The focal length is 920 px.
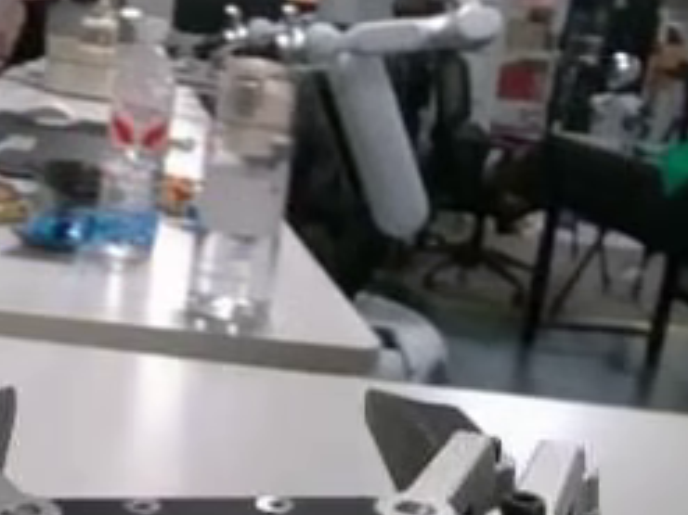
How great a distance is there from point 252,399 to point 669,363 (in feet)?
10.65

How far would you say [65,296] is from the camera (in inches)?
27.94

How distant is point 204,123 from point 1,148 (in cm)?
80.9

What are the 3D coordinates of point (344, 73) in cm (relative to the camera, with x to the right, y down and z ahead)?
(-0.7, -45.1, 228.6)

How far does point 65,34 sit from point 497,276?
8.607 feet

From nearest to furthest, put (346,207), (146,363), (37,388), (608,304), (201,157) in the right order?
(37,388), (146,363), (201,157), (346,207), (608,304)

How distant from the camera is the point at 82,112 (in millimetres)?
1836

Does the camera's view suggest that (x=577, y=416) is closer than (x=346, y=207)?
Yes

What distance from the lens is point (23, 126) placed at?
58.98 inches

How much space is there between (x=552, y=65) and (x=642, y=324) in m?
2.12

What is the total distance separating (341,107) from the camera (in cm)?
232.6

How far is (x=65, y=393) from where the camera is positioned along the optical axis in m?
0.54

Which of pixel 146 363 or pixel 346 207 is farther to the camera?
pixel 346 207

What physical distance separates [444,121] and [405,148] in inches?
67.65

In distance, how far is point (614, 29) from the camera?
249.01 inches

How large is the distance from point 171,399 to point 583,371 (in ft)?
9.55

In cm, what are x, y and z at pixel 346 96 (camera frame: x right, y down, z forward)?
(-0.1, -39.9, 230.4)

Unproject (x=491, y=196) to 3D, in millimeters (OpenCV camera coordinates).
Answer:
(582, -260, 4028)

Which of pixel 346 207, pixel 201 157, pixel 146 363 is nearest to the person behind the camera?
pixel 146 363

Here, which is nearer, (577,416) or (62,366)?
(62,366)

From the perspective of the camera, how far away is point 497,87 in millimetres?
5536

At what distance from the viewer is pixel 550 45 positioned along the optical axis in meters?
5.50

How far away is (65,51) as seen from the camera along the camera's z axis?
2.13 metres
